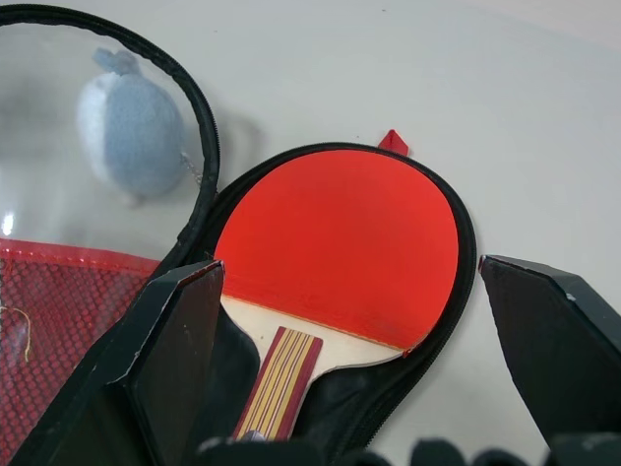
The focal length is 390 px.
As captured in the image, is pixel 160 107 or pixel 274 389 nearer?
pixel 274 389

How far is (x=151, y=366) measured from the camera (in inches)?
2.40

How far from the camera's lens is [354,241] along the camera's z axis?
0.24m

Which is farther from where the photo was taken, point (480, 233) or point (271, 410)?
point (480, 233)

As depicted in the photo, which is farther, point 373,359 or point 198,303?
point 373,359

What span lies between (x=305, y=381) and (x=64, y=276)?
156 mm

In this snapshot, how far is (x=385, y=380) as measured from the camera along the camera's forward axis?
197 mm

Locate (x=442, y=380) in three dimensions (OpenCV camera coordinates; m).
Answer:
(0.068, 0.077, 0.201)

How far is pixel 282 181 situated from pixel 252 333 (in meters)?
0.11

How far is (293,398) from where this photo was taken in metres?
0.19

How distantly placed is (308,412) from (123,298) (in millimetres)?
122

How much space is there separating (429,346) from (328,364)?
0.06m

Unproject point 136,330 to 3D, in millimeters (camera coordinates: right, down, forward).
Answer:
(-29, 16, 64)

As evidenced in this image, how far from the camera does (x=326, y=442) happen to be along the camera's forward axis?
18.0 cm

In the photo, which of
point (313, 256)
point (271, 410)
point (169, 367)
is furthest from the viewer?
point (313, 256)

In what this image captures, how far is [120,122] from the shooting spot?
23.6 cm

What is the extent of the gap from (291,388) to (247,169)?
16.7 cm

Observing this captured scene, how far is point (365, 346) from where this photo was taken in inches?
8.12

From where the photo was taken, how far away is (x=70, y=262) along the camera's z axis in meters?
0.23

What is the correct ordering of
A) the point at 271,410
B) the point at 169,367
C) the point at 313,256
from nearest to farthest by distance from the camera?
the point at 169,367 → the point at 271,410 → the point at 313,256

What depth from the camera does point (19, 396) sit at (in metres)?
0.19

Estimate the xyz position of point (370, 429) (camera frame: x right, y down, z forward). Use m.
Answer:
(0.029, 0.095, 0.187)

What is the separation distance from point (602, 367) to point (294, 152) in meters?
0.25
